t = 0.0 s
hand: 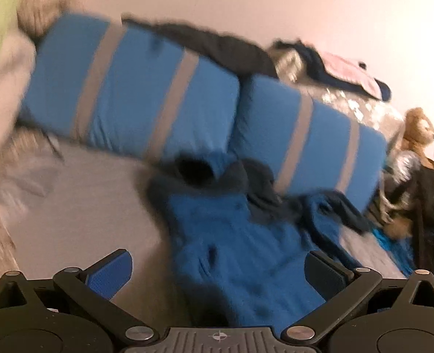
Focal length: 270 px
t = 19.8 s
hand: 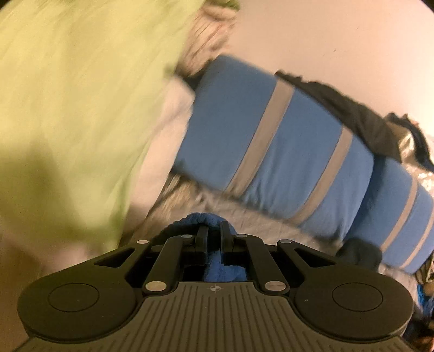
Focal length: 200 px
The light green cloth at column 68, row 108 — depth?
10.3 centimeters
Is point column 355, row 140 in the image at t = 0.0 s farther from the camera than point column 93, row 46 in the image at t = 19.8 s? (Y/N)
Y
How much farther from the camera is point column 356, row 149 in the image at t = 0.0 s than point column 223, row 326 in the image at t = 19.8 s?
74.4 centimeters
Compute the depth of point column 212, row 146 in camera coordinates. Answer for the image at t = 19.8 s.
40.9 centimeters
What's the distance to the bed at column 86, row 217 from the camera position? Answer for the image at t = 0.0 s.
41.1 centimeters
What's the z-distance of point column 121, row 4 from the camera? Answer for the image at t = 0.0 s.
77.5 centimeters
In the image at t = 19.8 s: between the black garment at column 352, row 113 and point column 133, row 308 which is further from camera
The black garment at column 352, row 113
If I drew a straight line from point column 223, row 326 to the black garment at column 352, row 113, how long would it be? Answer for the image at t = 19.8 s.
57.6 centimeters
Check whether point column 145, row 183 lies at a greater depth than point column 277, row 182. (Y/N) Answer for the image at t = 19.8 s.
N
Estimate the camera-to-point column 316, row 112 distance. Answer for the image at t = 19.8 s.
40.6 centimeters
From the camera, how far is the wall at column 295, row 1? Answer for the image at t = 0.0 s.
84.5 centimeters
